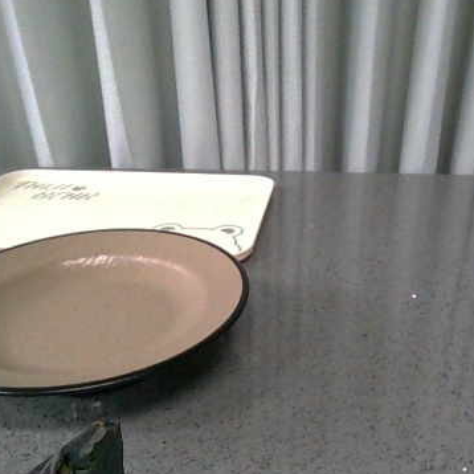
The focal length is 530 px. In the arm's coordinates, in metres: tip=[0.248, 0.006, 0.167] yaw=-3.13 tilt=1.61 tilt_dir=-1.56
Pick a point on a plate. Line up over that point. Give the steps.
Plate: pixel (70, 311)
Going straight down, the gripper lands: below the image
Error right in the image ~ -0.172 m
Error up in the image ~ 0.270 m
Image right, in the arm's axes = (cos(yaw), sin(yaw)) = (cos(-3.13), sin(-3.13)) = (-1.000, -0.012)
Image up, in the arm's axes = (-sin(yaw), cos(yaw)) = (0.012, -1.000)
Move = error right * image right + error up * image up = -0.172 * (-1.000, -0.012) + 0.270 * (0.012, -1.000) = (0.175, -0.268) m
Goal = tip + move = (0.248, 0.006) + (0.175, -0.268) = (0.423, -0.262) m
Length of the move = sqrt(0.175**2 + (-0.268)**2) = 0.320 m
Already lined up (within 0.02 m)? 0.320 >= 0.02, so no
